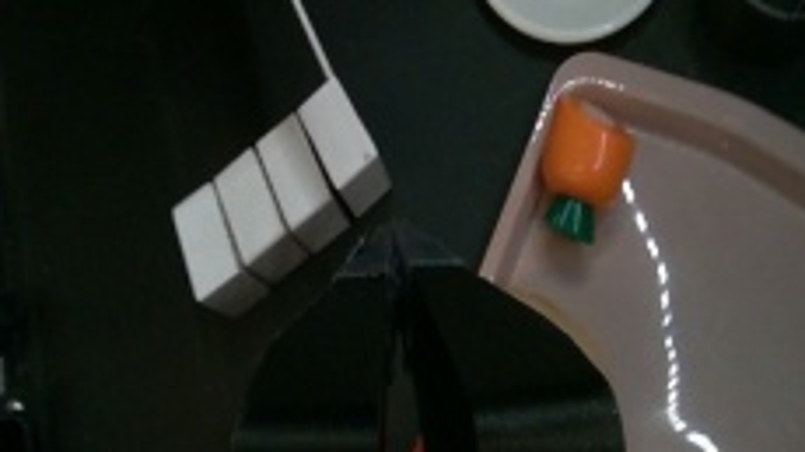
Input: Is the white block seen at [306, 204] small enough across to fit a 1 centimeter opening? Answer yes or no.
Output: No
